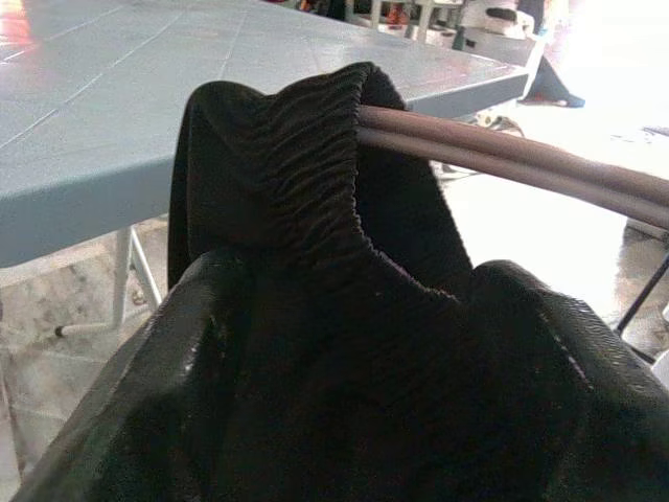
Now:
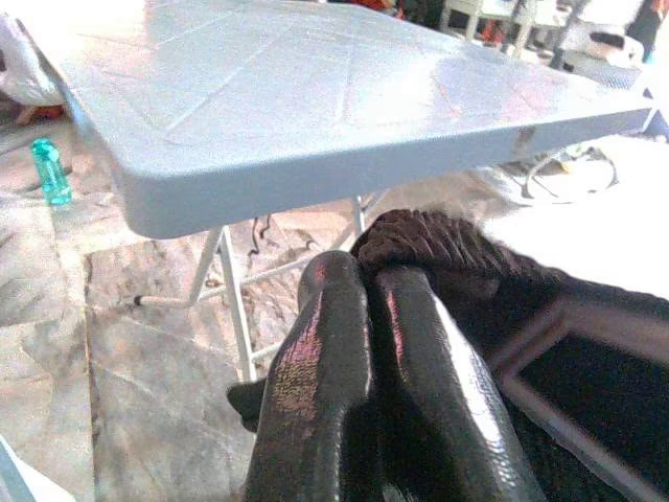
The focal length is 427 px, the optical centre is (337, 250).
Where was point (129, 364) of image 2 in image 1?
[57, 401]
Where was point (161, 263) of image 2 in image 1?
[82, 288]
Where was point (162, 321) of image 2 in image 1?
[90, 349]
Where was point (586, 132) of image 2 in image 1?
[473, 103]
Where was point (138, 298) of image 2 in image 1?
[59, 329]
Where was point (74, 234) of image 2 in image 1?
out of view
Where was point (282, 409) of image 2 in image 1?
on the gripper
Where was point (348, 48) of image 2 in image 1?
[229, 43]
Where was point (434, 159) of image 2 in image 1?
hidden
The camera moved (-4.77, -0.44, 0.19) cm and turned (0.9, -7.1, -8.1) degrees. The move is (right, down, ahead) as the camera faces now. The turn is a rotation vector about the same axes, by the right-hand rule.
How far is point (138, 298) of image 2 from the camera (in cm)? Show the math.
In image 1: (59, 329)
Lens distortion: small
Without the rotation = (59, 329) rotated by (-0.9, 7.1, 8.1) degrees = (120, 296)
Parallax in x = 120 - 138 = -18 px
Pixels from centre = 120 - 337 = -217 px
Depth = (focal length * move right - pixels from centre * move ahead) / parallax = (427 * (-4.77) - (-217) * 0.19) / (-18) = (-2036.79 - (-41.23)) / (-18) = -1995.56 / (-18) = 110.9 cm
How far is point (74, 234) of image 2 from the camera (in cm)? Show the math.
In image 1: out of view, so can't triangulate
Estimated depth: about 125.9 cm
